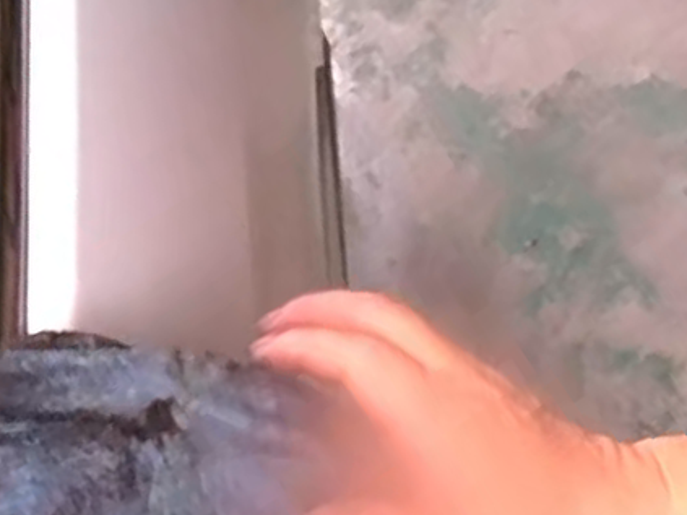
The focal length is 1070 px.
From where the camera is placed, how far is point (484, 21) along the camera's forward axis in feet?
5.60

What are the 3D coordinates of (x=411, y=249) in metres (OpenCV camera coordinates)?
(0.103, -0.012, 1.615)

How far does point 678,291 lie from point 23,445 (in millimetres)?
1306

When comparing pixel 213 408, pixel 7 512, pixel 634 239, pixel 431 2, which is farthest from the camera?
pixel 431 2

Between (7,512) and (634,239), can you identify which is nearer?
(7,512)

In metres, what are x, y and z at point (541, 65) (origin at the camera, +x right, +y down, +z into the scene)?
(0.315, -0.305, 1.695)

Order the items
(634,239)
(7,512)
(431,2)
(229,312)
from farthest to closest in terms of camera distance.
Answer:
(431,2) > (634,239) > (229,312) > (7,512)

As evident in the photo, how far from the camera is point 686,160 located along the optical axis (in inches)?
61.45

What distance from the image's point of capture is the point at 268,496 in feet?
1.15

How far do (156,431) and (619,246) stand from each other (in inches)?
49.80

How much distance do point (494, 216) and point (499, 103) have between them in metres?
0.18

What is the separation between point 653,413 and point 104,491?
1.26 m

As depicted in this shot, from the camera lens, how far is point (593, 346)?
4.937 ft

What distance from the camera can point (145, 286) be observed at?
0.42 m

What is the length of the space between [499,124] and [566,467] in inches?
52.19

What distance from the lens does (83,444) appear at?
0.33 m

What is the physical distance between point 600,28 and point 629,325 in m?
0.50

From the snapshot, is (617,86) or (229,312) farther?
(617,86)

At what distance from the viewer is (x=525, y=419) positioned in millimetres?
346

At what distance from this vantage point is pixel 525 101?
1.63 meters

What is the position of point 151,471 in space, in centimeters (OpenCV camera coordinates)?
(-6.0, 6.7, 33.6)

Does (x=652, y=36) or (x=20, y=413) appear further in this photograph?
(x=652, y=36)

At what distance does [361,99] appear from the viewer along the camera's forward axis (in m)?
1.68
